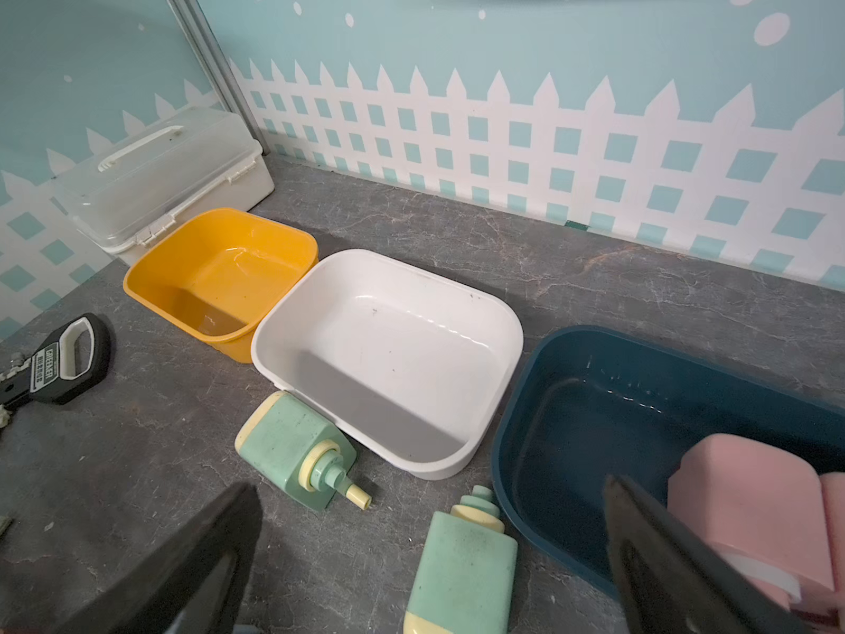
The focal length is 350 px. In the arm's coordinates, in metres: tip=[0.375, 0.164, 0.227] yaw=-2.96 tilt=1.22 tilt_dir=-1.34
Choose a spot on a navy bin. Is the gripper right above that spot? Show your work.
Navy bin: pixel (641, 349)
Going straight down, the gripper lands at: (465, 588)
Offset right in the picture ≈ 0.151 m
Offset up in the picture ≈ 0.144 m
Picture right, in the arm's axes = (cos(yaw), sin(yaw)) = (cos(-2.96), sin(-2.96)) = (-0.984, -0.181)
Picture up, in the arm's axes = (-sin(yaw), cos(yaw)) = (0.181, -0.984)
Move = offset right × picture right + offset up × picture up = 0.151 × (-0.984, -0.181) + 0.144 × (0.181, -0.984) = (-0.123, -0.169) m
Goal = tip + move = (0.375, 0.164) + (-0.123, -0.169) = (0.252, -0.005) m
Length of the move = √((-0.123)² + (-0.169)²) = 0.209 m
Lined up (within 0.02 m)? 0.209 ≥ 0.02, so no
